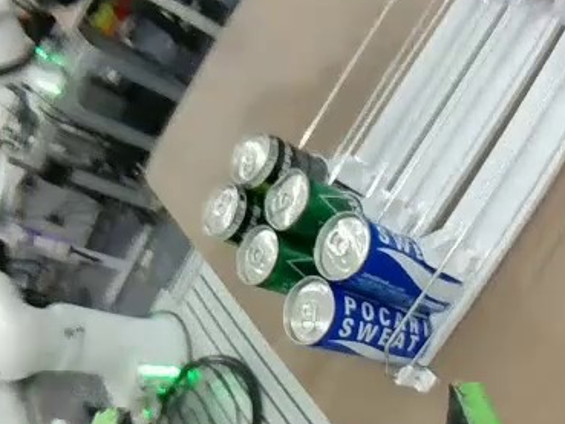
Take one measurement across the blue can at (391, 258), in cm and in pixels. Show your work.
Actual size ~ 5.0 cm
Endpoints: (374, 297), (402, 236)
Size in the image = sqrt((402 - 374)**2 + (297 - 236)**2) = 67 px
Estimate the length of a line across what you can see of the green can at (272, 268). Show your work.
Actual size ~ 4.4 cm
Endpoints: (261, 287), (289, 241)
Size in the image = sqrt((289 - 261)**2 + (287 - 241)**2) = 54 px
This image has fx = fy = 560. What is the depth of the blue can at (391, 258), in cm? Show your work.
Depth = focal length * actual size / size in the image = 560 * 5.0 / 67 = 41.8 cm
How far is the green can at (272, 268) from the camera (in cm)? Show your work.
Depth = focal length * actual size / size in the image = 560 * 4.4 / 54 = 45.6 cm
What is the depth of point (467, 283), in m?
0.468
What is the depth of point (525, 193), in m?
0.452
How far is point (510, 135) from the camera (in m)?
0.475
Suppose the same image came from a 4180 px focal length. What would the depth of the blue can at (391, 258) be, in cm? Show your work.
Depth = focal length * actual size / size in the image = 4180 * 5.0 / 67 = 311.9 cm
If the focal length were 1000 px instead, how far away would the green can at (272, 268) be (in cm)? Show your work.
Depth = focal length * actual size / size in the image = 1000 * 4.4 / 54 = 81.5 cm
